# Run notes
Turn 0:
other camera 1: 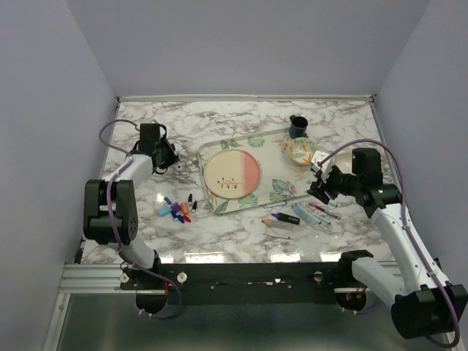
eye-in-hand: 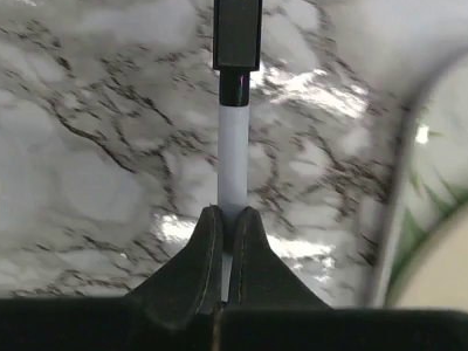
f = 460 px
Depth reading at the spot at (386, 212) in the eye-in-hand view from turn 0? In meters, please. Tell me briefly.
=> It's roughly 0.22 m from the lens.
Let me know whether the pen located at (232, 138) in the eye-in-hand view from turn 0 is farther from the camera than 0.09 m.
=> Yes
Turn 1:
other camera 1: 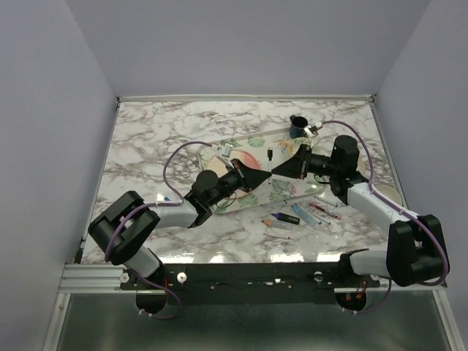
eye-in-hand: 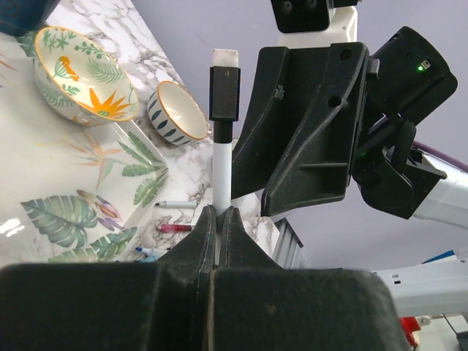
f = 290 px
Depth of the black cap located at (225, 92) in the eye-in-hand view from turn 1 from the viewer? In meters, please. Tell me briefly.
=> 0.12 m.
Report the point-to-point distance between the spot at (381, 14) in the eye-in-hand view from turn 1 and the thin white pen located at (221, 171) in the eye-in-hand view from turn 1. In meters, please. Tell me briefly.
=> I'd say 0.57 m.
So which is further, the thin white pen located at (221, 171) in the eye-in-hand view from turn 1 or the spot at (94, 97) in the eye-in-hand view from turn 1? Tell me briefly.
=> Probably the spot at (94, 97) in the eye-in-hand view from turn 1.
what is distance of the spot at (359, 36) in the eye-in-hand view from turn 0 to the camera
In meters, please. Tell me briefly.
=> Somewhere near 0.19 m.
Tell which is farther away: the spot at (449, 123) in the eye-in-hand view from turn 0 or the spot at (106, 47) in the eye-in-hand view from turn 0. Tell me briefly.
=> Probably the spot at (449, 123) in the eye-in-hand view from turn 0.
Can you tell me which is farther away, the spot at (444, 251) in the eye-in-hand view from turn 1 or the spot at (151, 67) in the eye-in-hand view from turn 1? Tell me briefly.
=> The spot at (444, 251) in the eye-in-hand view from turn 1, I'd say.
